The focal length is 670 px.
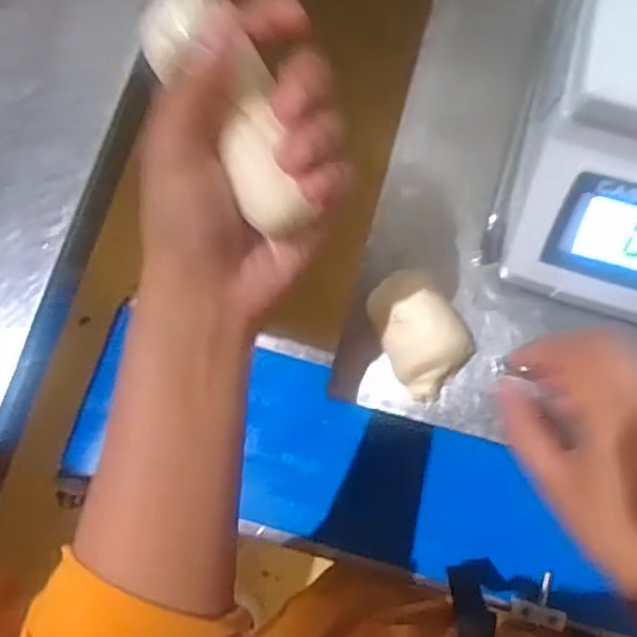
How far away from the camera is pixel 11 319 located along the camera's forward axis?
0.567m

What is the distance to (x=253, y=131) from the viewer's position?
0.850 feet

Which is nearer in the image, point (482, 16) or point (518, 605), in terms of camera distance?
point (482, 16)

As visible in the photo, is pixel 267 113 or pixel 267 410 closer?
pixel 267 113

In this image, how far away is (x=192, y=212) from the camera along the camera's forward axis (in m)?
0.252

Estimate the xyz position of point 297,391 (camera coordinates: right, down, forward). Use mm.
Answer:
(-17, 66, 596)

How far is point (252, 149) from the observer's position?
0.260 meters

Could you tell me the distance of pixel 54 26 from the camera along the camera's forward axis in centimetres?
58.3

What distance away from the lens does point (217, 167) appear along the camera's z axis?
0.255 meters

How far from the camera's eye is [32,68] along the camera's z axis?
1.920 ft

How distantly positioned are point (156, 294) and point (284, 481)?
1.202ft

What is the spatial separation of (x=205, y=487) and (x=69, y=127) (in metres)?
0.422

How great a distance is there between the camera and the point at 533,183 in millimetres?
400

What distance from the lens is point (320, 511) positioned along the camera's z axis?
58.9 centimetres

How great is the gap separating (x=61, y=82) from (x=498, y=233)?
391 millimetres

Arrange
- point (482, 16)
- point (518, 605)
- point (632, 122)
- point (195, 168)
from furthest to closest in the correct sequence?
point (518, 605)
point (482, 16)
point (632, 122)
point (195, 168)

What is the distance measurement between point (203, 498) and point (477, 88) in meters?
0.300

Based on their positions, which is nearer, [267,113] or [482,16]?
[267,113]

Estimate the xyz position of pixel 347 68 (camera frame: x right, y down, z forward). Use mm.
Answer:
(42, -331, 915)

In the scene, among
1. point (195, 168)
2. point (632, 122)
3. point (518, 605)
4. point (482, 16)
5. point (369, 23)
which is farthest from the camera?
point (369, 23)

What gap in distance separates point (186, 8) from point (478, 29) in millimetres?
249

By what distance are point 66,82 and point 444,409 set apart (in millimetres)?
415

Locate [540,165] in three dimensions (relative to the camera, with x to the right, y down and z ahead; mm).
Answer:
(134, -92, 397)
